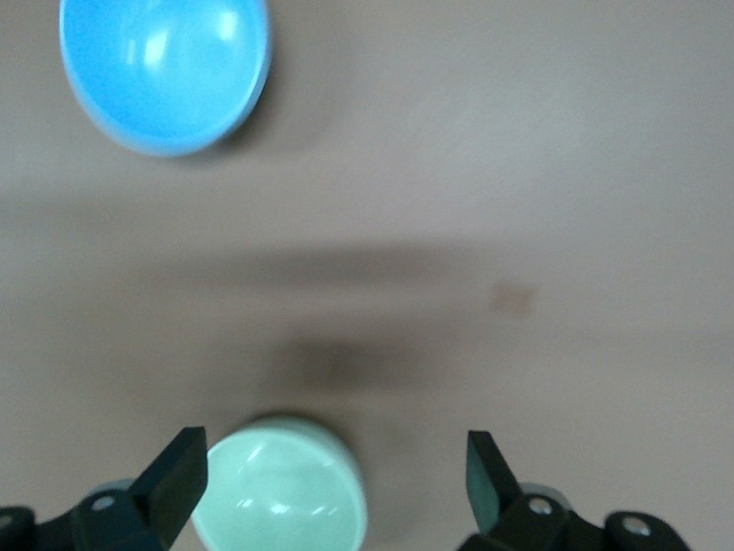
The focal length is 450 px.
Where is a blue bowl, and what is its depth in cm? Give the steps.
Location: (166, 74)
Edge pixels: (68, 78), (265, 78)
Apparent size = 265 − 68 = 197 px
Real size ≈ 12.7 cm
Distance from the camera = focal length × real size / apparent size = 450 × 12.7 / 197 = 29.0 cm
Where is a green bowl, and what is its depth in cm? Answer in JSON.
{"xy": [283, 490], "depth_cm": 35.8}
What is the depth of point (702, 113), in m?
0.288
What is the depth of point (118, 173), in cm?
35.1
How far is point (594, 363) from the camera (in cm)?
32.9
